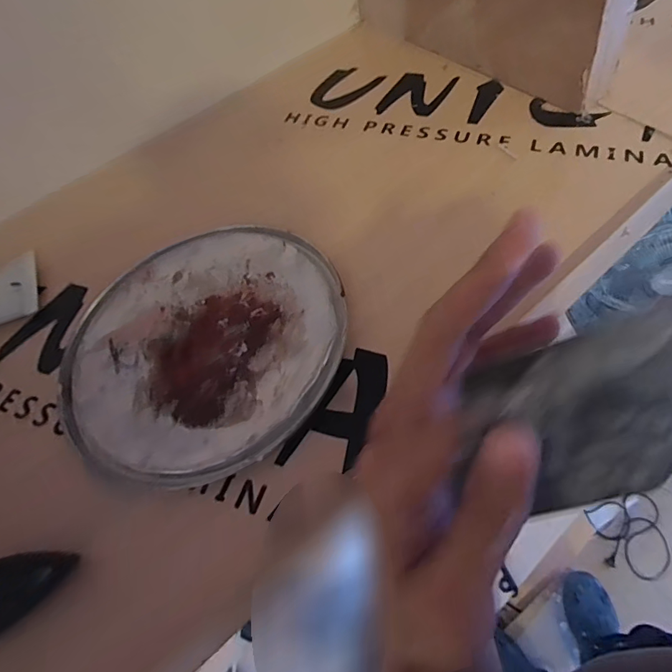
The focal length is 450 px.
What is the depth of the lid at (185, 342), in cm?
24.4
